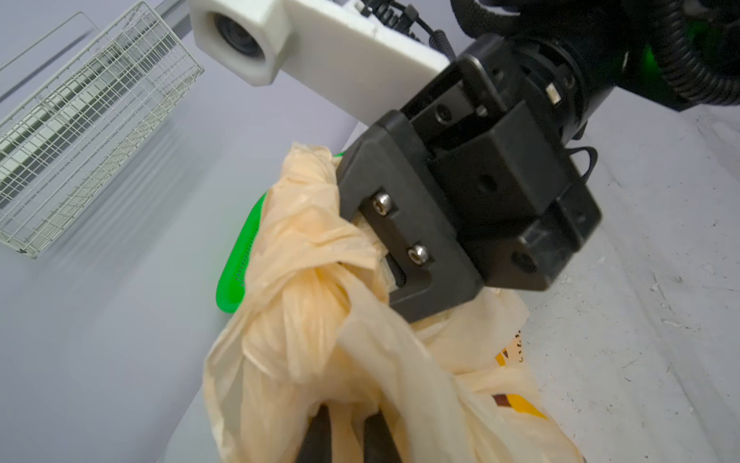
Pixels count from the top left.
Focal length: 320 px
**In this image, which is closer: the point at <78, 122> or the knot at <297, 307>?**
The knot at <297, 307>.

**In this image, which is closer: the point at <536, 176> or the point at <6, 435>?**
The point at <536, 176>.

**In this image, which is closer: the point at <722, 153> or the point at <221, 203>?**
The point at <722, 153>.

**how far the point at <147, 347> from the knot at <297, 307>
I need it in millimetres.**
548 millimeters.

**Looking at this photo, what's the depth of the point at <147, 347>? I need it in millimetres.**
485 millimeters.

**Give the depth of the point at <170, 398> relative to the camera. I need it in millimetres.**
510 millimeters.

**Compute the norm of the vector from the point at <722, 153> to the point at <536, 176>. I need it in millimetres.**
407 millimeters.

